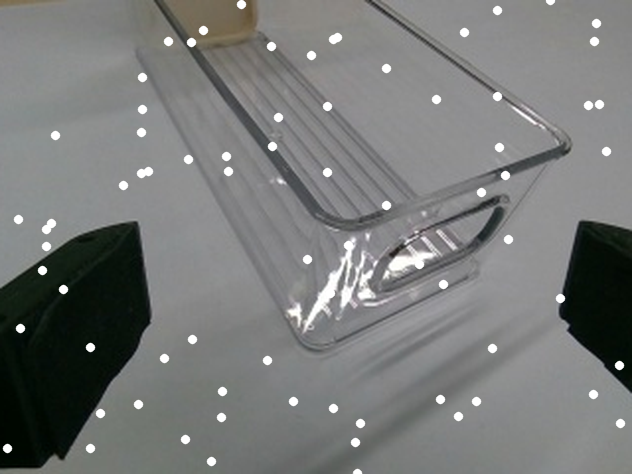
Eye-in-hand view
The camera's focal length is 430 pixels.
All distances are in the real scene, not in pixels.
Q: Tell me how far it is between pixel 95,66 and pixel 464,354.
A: Close to 0.276 metres.
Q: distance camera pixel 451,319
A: Around 0.176 metres.
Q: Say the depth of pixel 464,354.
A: That's 0.166 metres.
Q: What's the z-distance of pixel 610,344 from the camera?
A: 0.079 metres, roughly.
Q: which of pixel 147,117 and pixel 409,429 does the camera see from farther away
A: Pixel 147,117 is further away.
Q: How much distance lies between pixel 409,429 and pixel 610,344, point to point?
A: About 0.084 metres.
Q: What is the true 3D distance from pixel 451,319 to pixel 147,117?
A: About 0.196 metres.
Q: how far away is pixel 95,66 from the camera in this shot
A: The depth is 0.277 metres.
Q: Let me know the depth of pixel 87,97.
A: 0.253 metres or so.
